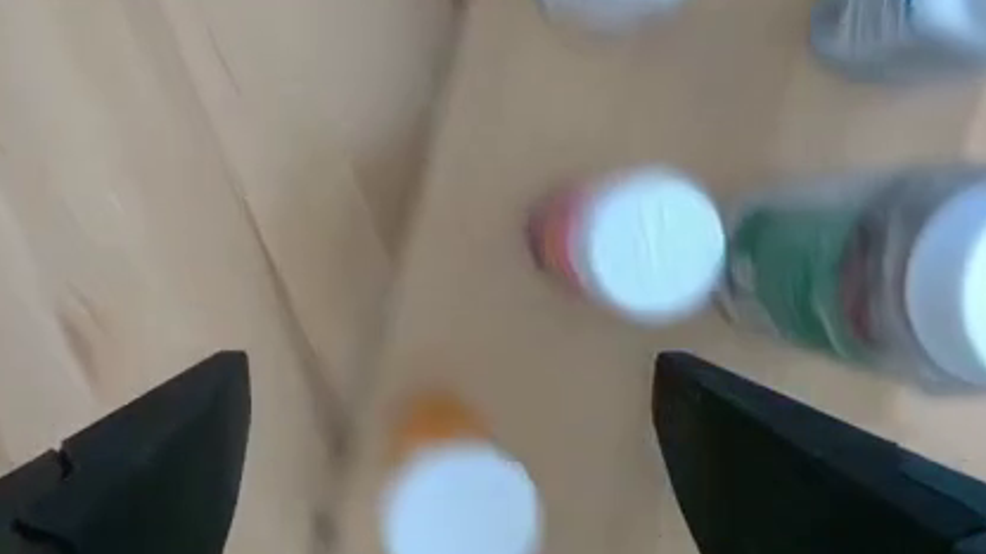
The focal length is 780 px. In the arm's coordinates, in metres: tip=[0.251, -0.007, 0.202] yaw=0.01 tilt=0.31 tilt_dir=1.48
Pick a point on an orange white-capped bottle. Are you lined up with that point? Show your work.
Orange white-capped bottle: at (461, 512)
Spot straight below the gripper: (399, 275)
Error right in the picture ≈ 0.012 m
Error up in the picture ≈ -0.057 m
Picture right, in the arm's axes = (cos(yaw), sin(yaw)) = (cos(0.01), sin(0.01)) = (1.000, 0.010)
Picture up, in the arm's axes = (-sin(yaw), cos(yaw)) = (-0.010, 1.000)
Move = error right × picture right + error up × picture up = 0.012 × (1.000, 0.010) + (-0.057) × (-0.010, 1.000) = (0.013, -0.057) m
New position = tip + move = (0.251, -0.007) + (0.013, -0.057) = (0.264, -0.064) m
Distance to move = √(0.013² + (-0.057)²) = 0.058 m
Lined up (within 0.02 m)? 0.058 ≥ 0.02, so no
